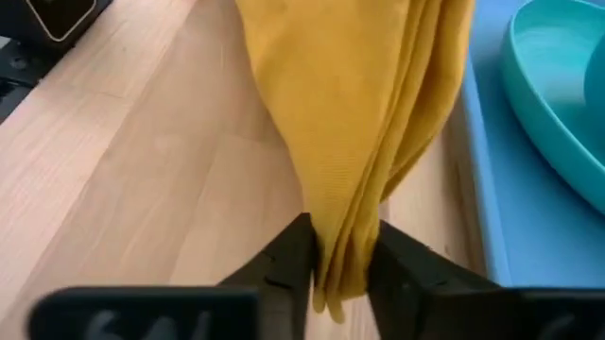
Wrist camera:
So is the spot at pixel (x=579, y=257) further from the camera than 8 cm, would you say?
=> yep
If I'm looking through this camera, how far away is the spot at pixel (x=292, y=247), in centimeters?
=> 7.7
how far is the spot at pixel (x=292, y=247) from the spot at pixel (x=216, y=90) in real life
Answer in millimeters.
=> 125
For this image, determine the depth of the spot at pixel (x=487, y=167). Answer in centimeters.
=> 15.9
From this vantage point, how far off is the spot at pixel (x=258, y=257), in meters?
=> 0.071
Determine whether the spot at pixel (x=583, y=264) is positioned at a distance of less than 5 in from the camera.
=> nope
